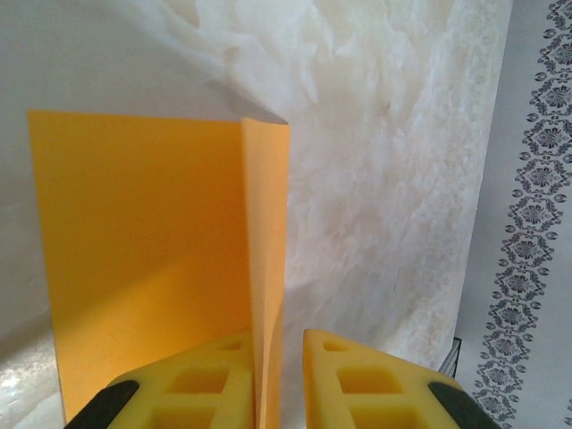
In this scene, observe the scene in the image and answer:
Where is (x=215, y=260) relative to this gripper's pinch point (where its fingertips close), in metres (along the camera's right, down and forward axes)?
(-0.025, -0.018, 0.036)

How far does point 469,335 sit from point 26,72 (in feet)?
2.404

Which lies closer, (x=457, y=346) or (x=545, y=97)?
(x=545, y=97)

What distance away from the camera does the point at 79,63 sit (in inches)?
3.35

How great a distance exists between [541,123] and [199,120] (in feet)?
1.989

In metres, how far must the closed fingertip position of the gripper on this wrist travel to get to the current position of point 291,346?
0.100

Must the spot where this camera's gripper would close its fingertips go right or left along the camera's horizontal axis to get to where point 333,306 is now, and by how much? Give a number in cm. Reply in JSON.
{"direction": "right", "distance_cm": 3.2}

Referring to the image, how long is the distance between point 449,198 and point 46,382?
0.400 metres

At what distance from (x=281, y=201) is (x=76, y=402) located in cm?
10.1

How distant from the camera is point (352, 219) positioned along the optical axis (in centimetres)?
21.5

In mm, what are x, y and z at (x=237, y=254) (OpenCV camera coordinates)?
(-17, 14, 138)

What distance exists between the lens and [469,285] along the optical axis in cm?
62.4

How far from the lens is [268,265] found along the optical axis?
0.507 feet

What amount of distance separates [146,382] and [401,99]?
0.776ft

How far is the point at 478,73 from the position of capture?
0.399 metres

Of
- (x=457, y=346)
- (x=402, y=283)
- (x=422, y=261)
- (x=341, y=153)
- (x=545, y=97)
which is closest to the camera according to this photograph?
(x=341, y=153)

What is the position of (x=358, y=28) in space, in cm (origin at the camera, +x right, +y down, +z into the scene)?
(4.1, -9.9, 18.2)

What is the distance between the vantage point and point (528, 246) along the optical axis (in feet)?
1.845

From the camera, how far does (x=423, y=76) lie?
26.5 centimetres

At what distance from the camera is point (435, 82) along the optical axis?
0.289m

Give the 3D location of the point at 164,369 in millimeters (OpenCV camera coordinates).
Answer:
(-23, 30, 69)

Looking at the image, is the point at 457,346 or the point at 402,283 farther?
the point at 457,346

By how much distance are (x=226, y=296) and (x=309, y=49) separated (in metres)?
0.111

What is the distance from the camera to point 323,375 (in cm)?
6.7

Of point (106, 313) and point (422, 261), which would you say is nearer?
point (106, 313)

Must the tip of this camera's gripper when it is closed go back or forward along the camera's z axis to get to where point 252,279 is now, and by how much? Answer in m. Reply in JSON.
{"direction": "forward", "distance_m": 0.053}

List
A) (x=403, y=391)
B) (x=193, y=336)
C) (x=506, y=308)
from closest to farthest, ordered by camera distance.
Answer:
(x=403, y=391) → (x=193, y=336) → (x=506, y=308)
